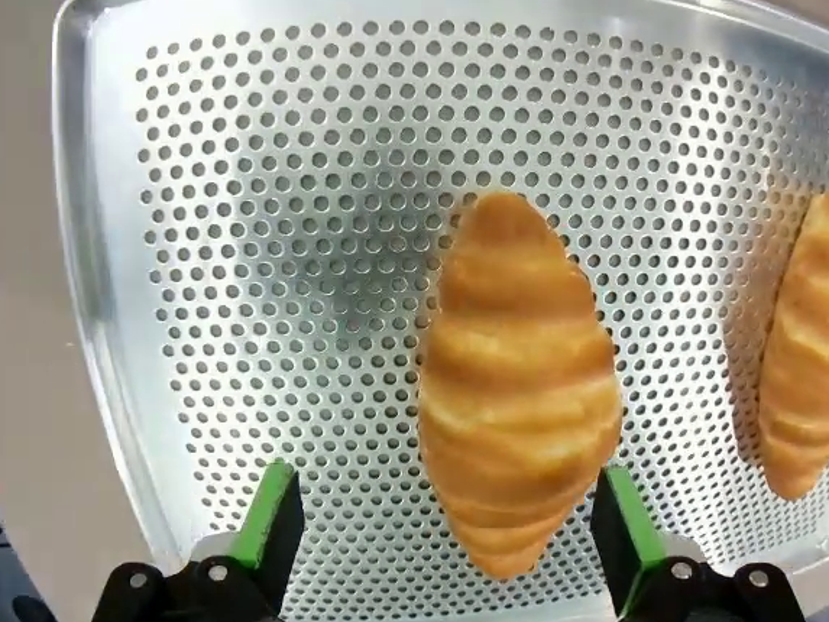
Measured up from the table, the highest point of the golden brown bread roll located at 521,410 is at 0.049 m.
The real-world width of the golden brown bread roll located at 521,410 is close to 0.061 m.
